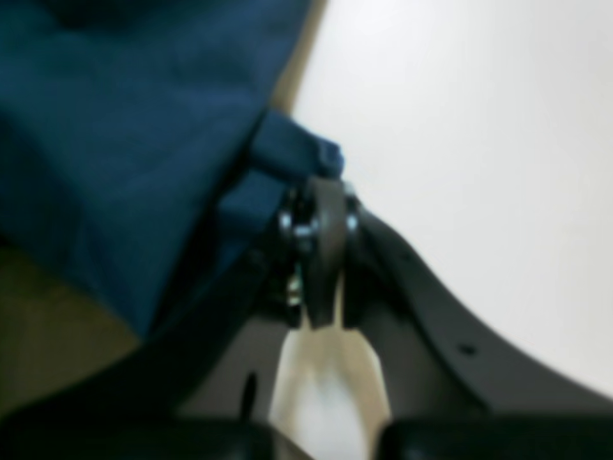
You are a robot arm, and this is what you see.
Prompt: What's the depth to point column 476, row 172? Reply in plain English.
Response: It's about 5.6 in away.

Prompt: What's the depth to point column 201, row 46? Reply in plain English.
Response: It's about 5.5 in away.

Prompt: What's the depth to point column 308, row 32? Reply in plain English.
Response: It's about 5.8 in away.

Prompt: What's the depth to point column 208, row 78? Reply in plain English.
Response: It's about 5.6 in away.

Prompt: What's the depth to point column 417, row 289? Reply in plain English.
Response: It's about 2.8 in away.

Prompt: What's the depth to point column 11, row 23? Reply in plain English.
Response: It's about 6.0 in away.

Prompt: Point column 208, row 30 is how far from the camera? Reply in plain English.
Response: Looks like 5.5 in.

